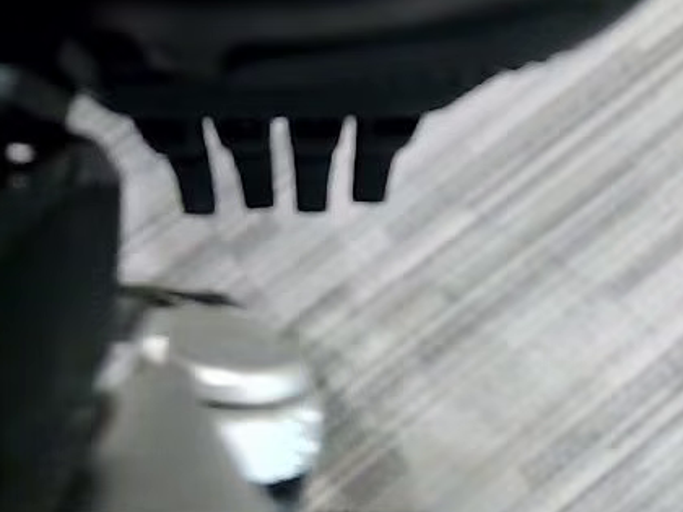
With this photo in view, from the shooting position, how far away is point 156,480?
133mm

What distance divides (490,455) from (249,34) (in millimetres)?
725

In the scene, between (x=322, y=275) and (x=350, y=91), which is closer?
(x=350, y=91)

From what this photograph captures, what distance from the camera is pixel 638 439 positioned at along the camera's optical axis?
71.7 centimetres

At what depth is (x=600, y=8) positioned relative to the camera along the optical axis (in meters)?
0.057

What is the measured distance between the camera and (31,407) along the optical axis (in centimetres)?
5.9

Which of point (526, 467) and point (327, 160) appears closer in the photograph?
point (327, 160)

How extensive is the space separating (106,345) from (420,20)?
58 mm

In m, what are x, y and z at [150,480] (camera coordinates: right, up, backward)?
(-0.052, -0.060, -0.131)

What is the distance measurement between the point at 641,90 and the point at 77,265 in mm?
835

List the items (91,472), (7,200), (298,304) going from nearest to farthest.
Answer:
(7,200) → (91,472) → (298,304)

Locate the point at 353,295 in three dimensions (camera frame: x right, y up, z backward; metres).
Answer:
(0.015, -0.051, -0.659)

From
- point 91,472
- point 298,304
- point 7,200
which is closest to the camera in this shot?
point 7,200

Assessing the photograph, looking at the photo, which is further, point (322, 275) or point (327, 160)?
point (322, 275)

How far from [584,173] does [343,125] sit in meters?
0.683

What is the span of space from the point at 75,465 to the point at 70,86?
9.8 cm

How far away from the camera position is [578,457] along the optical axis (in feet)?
2.306

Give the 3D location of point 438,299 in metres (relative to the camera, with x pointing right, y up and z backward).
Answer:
(0.128, -0.058, -0.675)

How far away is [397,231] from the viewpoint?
668mm

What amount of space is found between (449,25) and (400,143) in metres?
0.059

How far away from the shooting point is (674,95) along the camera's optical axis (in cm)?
72.7

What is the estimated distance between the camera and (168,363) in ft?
0.890

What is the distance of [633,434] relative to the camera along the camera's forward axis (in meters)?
0.716
